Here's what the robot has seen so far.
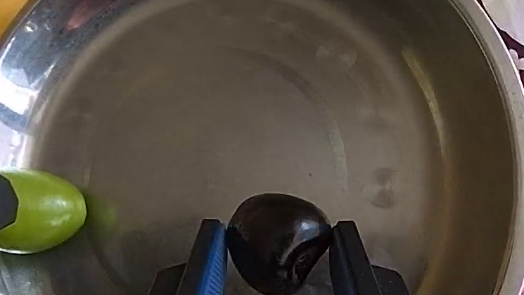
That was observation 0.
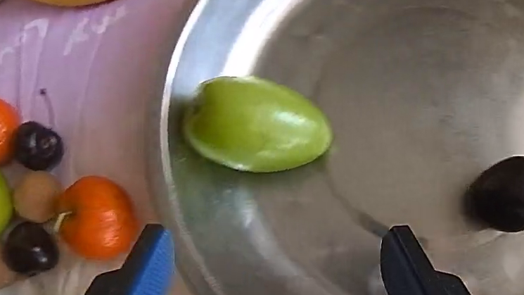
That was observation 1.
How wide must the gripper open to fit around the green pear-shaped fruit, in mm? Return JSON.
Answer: {"estimate_mm": 36}
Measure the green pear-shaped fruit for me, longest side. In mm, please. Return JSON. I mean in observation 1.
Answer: {"estimate_mm": 60}
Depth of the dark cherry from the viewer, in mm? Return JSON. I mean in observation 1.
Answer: {"estimate_mm": 139}
